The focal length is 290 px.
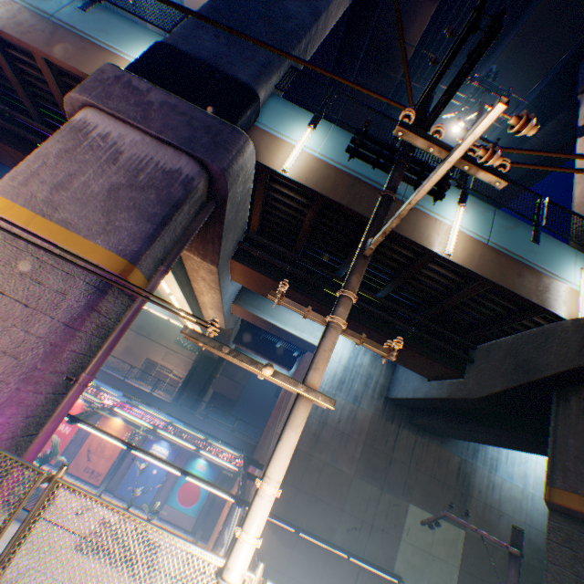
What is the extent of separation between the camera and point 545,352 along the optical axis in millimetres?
8117

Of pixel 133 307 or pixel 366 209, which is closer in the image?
pixel 133 307

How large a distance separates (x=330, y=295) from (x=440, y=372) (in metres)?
5.33

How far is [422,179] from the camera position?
5012mm

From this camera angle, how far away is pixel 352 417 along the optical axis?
14.8 meters

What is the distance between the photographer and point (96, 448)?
2206 cm

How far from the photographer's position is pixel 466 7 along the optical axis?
50.7 feet

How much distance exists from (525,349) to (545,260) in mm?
2718

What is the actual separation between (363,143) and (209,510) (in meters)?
25.3

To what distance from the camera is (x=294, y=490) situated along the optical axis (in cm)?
1323

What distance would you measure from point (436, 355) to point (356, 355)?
5.50 meters

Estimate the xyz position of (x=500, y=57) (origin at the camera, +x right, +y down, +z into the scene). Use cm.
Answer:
(1095, -1229, 1534)

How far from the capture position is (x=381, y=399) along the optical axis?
15328mm

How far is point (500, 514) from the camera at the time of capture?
14508 mm

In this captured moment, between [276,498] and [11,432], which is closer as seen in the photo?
[11,432]

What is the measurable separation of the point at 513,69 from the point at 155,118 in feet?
62.2

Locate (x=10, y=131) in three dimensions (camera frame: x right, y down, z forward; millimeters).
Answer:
(-10288, -5853, 10672)

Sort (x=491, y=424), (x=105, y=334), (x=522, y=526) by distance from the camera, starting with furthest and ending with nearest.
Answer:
(x=522, y=526) → (x=491, y=424) → (x=105, y=334)

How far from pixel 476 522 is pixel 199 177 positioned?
19237 mm

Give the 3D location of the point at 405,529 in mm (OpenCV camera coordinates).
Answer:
(5261, 11009, 13523)

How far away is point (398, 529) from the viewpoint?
44.2ft

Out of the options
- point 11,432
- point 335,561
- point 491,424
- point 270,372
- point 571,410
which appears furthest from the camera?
point 335,561
